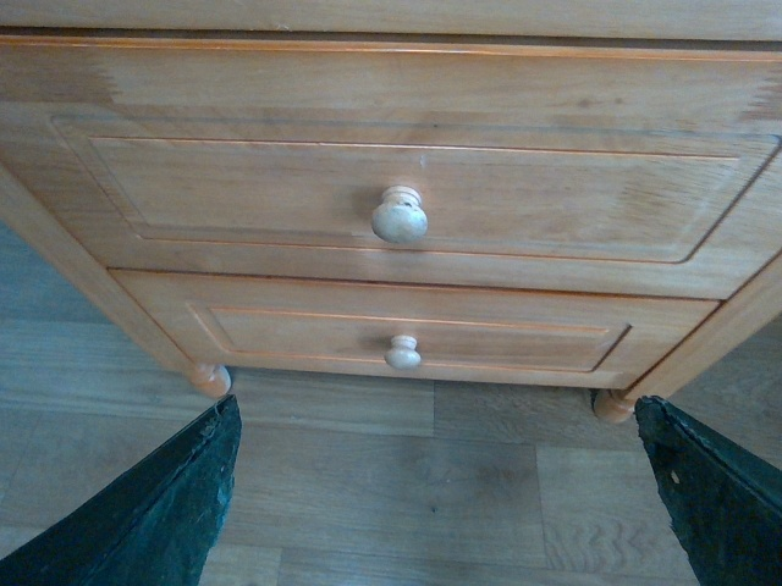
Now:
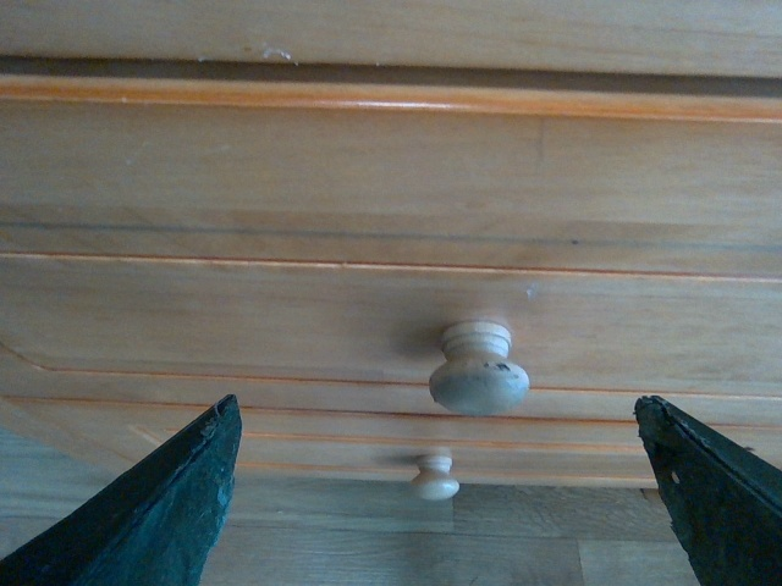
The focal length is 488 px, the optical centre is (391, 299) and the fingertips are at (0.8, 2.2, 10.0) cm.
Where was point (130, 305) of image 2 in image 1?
[203, 176]
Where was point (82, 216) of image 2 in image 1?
[188, 112]
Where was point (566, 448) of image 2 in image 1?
[496, 325]
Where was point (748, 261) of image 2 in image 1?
[531, 138]
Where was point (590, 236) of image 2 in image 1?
[440, 121]
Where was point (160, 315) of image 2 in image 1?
[220, 184]
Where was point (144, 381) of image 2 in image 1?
[203, 249]
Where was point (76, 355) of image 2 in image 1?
[164, 223]
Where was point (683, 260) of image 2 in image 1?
[498, 138]
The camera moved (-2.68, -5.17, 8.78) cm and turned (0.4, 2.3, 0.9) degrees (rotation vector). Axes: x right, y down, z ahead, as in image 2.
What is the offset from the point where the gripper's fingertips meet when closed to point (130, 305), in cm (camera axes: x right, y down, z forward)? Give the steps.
In image 1: (203, 176)
Lens distortion: small
Without the rotation = (203, 176) rotated by (-0.4, -2.3, -0.9) degrees = (179, 181)
Disparity in y = 181 - 305 = -124 px
Pixels from centre = 181 - 299 = -118 px
Depth = (focal length · move down - pixels from centre · move ahead) / disparity = (488 · (-5.17) - (-118) · 8.78) / (-124) = (-2522.96 - (-1036.04)) / (-124) = -1486.92 / (-124) = 12.0 cm
Right of the camera = (x - centre x) · depth / focal length = (130 - 391) · 12.0 / 488 = -6.4 cm
Down from the camera = (y - centre y) · depth / focal length = (305 - 299) · 12.0 / 488 = 0.1 cm
Offset = (right, down, depth) - fingertips = (-6.4, 0.1, 12.0) - (0.8, 2.2, 10.0) = (-7.2, -2.1, 2.0) cm
Between the fingers? no
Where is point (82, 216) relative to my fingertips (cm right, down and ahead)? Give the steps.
In image 1: (188, 112)
Lens distortion: small
Without the rotation = (188, 112) rotated by (-0.4, -2.3, -0.9) degrees = (162, 116)
Disparity in y = 116 - 216 = -100 px
Pixels from centre = 116 - 299 = -183 px
Depth = (focal length · move down - pixels from centre · move ahead) / disparity = (488 · (-5.17) - (-183) · 8.78) / (-100) = (-2522.96 - (-1606.74)) / (-100) = -916.22 / (-100) = 9.2 cm
Right of the camera = (x - centre x) · depth / focal length = (82 - 391) · 9.2 / 488 = -5.8 cm
Down from the camera = (y - centre y) · depth / focal length = (216 - 299) · 9.2 / 488 = -1.6 cm
Offset = (right, down, depth) - fingertips = (-5.8, -1.6, 9.2) - (0.8, 2.2, 10.0) = (-6.6, -3.8, -0.8) cm
Between the fingers? no
